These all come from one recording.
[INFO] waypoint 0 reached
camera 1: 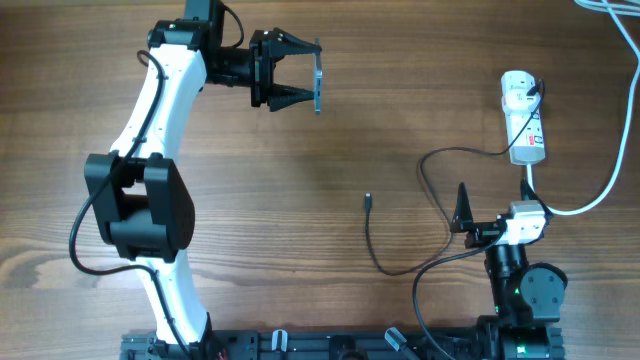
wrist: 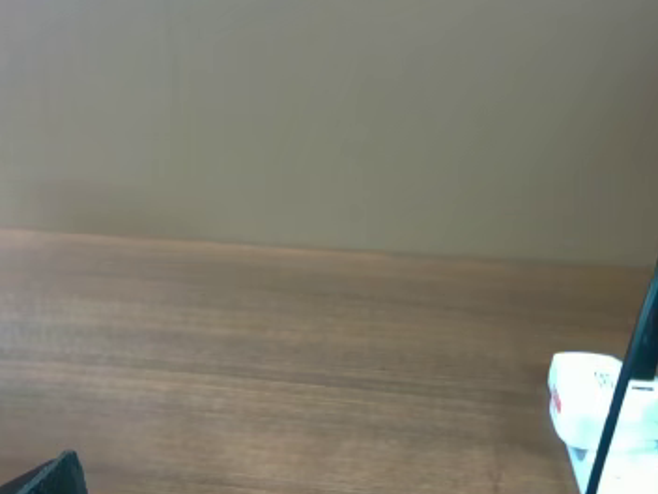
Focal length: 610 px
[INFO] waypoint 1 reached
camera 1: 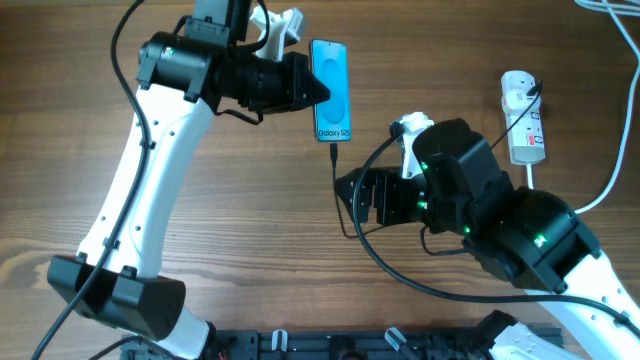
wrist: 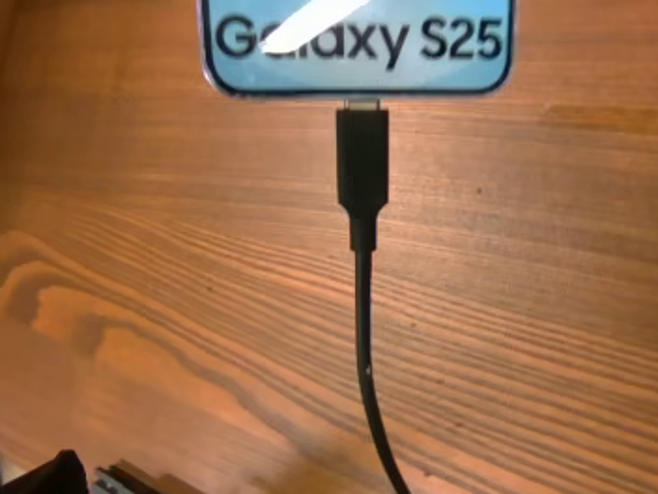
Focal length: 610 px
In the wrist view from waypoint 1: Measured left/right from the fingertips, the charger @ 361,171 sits 4 mm left.
